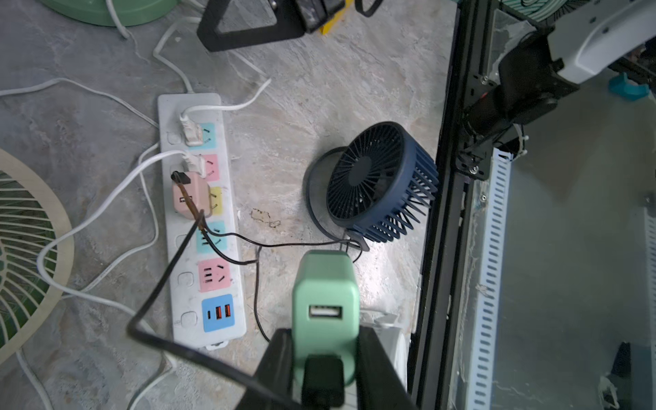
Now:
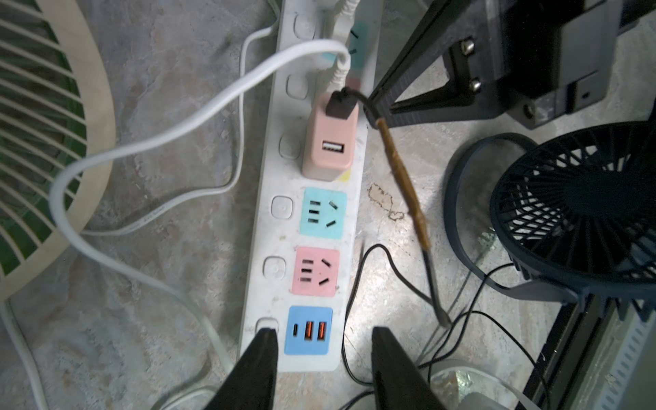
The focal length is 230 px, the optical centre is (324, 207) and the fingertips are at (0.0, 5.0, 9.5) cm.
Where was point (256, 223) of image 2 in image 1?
[168, 256]
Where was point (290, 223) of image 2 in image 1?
[190, 249]
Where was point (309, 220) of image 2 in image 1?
[203, 244]
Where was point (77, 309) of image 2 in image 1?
[68, 348]
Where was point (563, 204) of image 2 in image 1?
[348, 183]
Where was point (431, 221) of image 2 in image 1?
[301, 220]
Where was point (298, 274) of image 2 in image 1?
[202, 278]
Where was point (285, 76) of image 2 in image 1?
[168, 167]
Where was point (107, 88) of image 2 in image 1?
[63, 208]
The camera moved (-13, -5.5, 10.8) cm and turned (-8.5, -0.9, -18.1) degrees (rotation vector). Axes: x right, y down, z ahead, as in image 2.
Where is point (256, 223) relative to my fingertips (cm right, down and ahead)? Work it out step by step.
Same point in image 1: (168, 256)
Lens distortion: small
Corrected for the turn = (168, 256) rotated by (8.5, 0.9, 18.1) degrees = (172, 172)
Disparity in x = 172 - 256 = -84 px
Pixels from centre = 172 - 324 = -152 px
Depth = (focal length · move right - pixels from centre · move ahead) / disparity = (230 · (-13) - (-152) · 10.8) / (-84) = (-2990 - (-1641.6)) / (-84) = -1348.4 / (-84) = 16.1 cm
Right of the camera = (x - centre x) · depth / focal length = (256 - 324) · 16.1 / 230 = -4.8 cm
Down from the camera = (y - centre y) · depth / focal length = (223 - 207) · 16.1 / 230 = 1.1 cm
Offset = (right, down, depth) - fingertips = (-4.8, 1.1, 16.1) - (0.0, 5.0, 9.5) = (-4.8, -3.9, 6.6) cm
Between the fingers? no
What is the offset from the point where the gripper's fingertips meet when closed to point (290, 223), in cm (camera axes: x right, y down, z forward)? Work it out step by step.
Same point in image 1: (190, 249)
Lens distortion: small
Corrected for the turn = (190, 249) rotated by (8.5, 0.9, 18.1) degrees = (194, 172)
Disparity in x = 194 - 290 = -96 px
Pixels from centre = 194 - 324 = -130 px
Depth = (focal length · move right - pixels from centre · move ahead) / disparity = (230 · (-13) - (-130) · 10.8) / (-96) = (-2990 - (-1404)) / (-96) = -1586 / (-96) = 16.5 cm
Right of the camera = (x - centre x) · depth / focal length = (290 - 324) · 16.5 / 230 = -2.4 cm
Down from the camera = (y - centre y) · depth / focal length = (223 - 207) · 16.5 / 230 = 1.1 cm
Offset = (right, down, depth) - fingertips = (-2.4, 1.1, 16.5) - (0.0, 5.0, 9.5) = (-2.4, -3.9, 7.0) cm
Between the fingers? no
